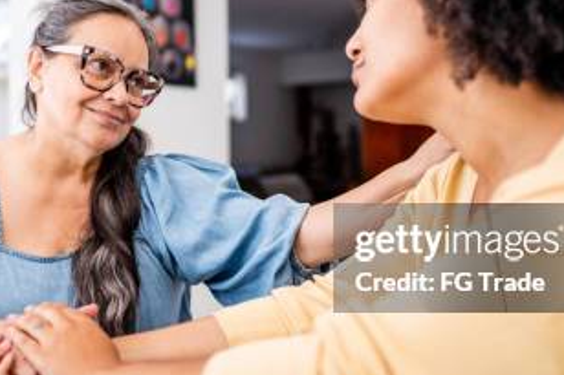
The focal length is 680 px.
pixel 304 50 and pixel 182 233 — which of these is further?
pixel 304 50

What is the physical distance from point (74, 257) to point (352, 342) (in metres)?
0.75

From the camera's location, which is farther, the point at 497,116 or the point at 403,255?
the point at 403,255

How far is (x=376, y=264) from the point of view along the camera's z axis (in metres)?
1.08

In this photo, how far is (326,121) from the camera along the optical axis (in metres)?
13.4

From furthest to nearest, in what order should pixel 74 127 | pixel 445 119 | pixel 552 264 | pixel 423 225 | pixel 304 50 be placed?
pixel 304 50 → pixel 74 127 → pixel 423 225 → pixel 445 119 → pixel 552 264

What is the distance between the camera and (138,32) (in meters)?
1.36

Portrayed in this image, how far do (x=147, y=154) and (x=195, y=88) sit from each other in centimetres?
282

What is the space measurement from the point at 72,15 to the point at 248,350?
0.88 meters

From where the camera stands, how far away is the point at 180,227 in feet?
4.27

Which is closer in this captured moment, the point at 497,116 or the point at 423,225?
the point at 497,116

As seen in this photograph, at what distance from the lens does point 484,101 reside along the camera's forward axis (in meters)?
0.78

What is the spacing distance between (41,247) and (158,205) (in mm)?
231

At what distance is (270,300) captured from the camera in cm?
104

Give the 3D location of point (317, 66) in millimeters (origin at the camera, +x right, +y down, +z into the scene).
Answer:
(657, -2264, 12669)

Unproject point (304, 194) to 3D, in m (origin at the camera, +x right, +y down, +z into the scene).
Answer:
(0.16, 0.05, 5.04)

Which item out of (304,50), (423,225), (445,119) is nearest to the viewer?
(445,119)

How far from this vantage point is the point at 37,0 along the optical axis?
130 inches

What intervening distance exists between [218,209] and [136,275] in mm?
198

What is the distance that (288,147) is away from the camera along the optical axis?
1348 cm

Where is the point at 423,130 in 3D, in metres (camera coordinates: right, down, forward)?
(0.37, -0.15, 1.84)

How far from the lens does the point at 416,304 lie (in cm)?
68

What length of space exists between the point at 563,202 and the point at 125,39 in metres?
0.94
